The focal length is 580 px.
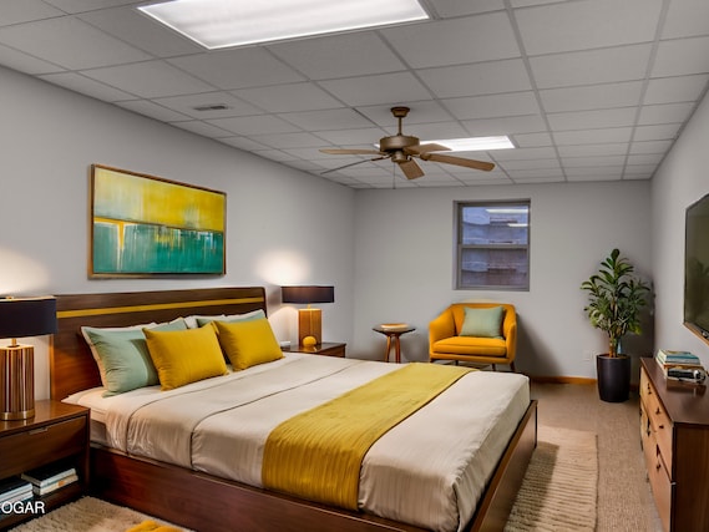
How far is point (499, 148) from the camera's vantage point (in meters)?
5.27

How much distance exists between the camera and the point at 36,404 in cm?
346

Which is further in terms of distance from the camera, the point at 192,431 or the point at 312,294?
the point at 312,294

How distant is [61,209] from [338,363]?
238 cm

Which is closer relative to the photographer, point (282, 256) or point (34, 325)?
point (34, 325)

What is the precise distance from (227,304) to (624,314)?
4.22 metres

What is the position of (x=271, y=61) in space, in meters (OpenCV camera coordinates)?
(-0.46, -1.12, 3.16)

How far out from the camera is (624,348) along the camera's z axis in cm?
688

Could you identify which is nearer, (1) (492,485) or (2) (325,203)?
(1) (492,485)

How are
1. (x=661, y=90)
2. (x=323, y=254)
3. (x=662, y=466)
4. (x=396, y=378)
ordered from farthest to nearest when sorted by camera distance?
(x=323, y=254) > (x=396, y=378) > (x=661, y=90) > (x=662, y=466)

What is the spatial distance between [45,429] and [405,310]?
17.5 feet

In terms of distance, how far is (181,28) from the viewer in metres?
2.79

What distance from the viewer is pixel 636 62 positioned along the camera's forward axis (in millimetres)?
3078

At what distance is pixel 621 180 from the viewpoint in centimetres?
687

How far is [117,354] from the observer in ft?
12.1

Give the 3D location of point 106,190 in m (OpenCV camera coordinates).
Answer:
(-1.74, -0.53, 4.03)

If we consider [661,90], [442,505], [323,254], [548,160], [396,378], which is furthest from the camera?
[323,254]

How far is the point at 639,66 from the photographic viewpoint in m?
3.13

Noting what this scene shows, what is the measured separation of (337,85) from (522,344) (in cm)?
485

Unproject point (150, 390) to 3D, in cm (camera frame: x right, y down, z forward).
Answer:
(-131, 80, 367)

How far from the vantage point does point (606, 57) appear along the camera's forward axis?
3.02 meters

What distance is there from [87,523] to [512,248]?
19.5 feet

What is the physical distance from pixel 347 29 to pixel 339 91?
0.93 meters
